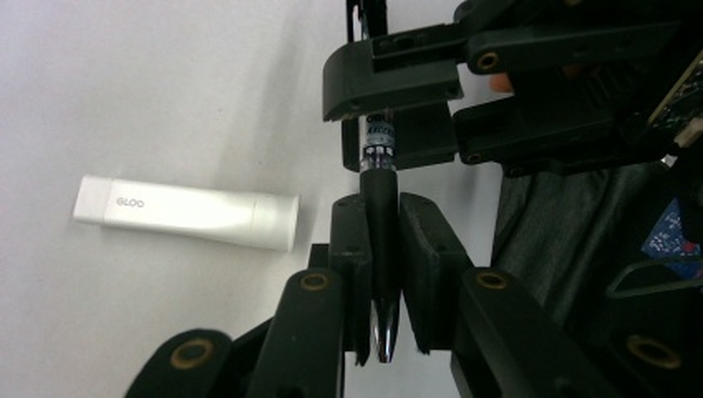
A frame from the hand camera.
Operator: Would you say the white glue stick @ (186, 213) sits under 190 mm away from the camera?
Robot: Yes
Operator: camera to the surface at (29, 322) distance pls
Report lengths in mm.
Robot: 149 mm
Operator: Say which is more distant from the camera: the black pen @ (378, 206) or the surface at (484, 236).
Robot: The surface at (484, 236)
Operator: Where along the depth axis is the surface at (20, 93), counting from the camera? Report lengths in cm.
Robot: 16.6 cm
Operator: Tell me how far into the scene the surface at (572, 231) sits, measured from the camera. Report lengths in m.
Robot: 0.292 m
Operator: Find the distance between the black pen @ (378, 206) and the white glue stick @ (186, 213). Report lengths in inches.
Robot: 3.7 in
